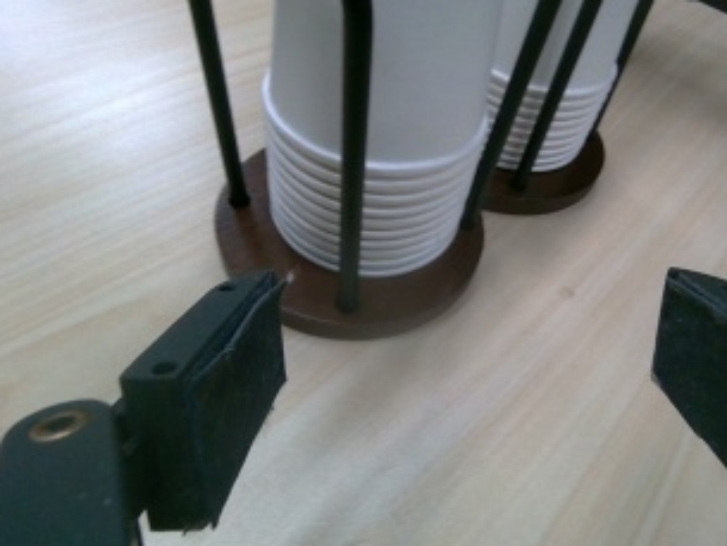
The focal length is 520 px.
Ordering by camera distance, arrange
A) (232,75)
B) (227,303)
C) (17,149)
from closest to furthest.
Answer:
(227,303) → (17,149) → (232,75)

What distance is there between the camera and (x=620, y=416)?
6.94 inches

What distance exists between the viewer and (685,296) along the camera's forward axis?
0.083 meters

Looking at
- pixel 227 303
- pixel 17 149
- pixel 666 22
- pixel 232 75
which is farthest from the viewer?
pixel 666 22

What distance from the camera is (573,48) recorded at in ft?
0.575

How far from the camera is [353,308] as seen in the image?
181 mm

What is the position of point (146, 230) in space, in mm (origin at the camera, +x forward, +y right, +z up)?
(213, -85, 17)

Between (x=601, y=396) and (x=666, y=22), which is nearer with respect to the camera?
(x=601, y=396)

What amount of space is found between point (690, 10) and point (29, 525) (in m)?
0.544

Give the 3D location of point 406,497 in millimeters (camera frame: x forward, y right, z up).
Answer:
(156, 13, -68)

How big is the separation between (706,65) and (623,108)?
0.119m

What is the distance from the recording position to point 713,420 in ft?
0.252

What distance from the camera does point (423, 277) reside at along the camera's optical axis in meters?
0.193

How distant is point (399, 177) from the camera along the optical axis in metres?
0.154

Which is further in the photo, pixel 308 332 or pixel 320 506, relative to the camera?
pixel 308 332

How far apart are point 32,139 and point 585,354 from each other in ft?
0.824

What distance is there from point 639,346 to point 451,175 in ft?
0.349

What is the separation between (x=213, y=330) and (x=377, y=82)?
3.32 inches

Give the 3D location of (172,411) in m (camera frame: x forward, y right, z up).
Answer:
(0.065, -0.023, -0.017)

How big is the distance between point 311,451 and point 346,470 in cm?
1.3

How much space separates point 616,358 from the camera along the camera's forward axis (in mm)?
191

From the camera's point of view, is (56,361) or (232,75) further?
(232,75)

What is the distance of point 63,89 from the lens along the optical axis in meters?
0.265
